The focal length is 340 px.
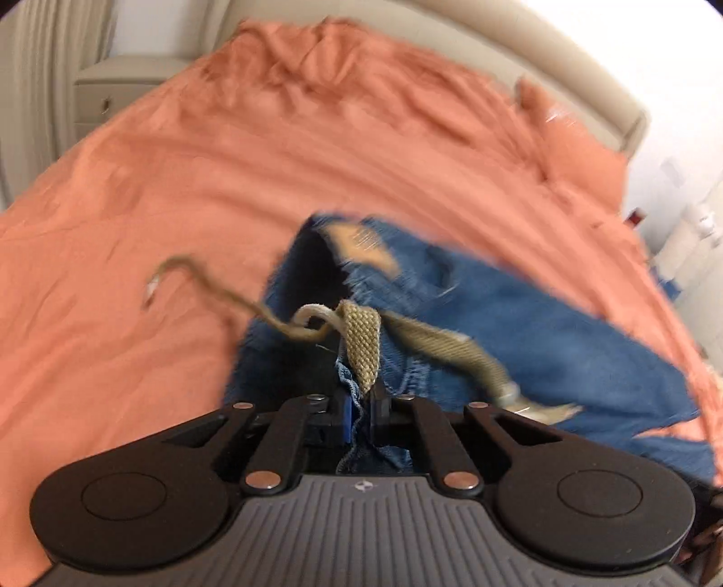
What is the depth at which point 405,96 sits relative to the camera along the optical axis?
72.3 centimetres

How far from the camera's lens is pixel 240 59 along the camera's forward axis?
655 millimetres

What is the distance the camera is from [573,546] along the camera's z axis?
3.6 centimetres

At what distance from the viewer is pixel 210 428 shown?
82mm

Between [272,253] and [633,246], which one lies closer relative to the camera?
[272,253]

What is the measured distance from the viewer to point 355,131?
0.587 m

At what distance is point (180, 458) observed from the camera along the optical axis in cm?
6.2

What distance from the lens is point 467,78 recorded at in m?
0.779

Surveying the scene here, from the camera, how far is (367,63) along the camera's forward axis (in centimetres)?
68.6

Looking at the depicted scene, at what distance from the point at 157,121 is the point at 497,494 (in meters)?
0.585

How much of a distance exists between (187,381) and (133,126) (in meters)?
0.430

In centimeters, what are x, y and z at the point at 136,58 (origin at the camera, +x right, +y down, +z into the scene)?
(-85.4, -92.5, 79.5)

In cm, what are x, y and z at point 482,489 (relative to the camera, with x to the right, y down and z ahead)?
(2.5, 3.8, 5.8)

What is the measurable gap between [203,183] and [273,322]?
213 millimetres

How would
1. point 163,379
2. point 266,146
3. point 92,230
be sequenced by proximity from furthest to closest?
point 266,146
point 92,230
point 163,379

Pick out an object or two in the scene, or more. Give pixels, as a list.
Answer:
- jeans [519, 316]

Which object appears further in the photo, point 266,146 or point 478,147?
point 478,147

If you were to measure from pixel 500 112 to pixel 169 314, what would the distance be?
98.0cm
